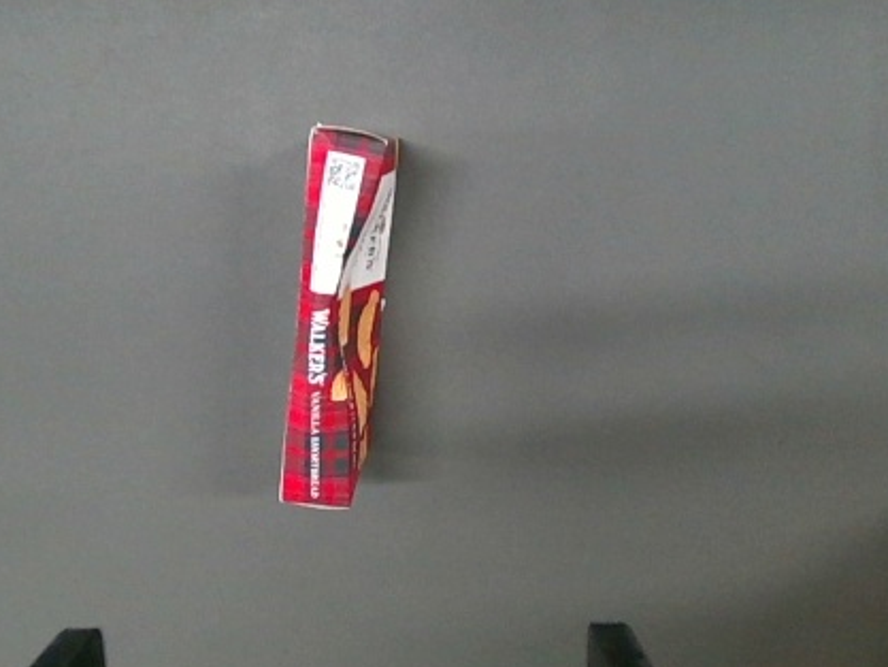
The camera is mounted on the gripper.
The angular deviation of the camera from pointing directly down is 13°.
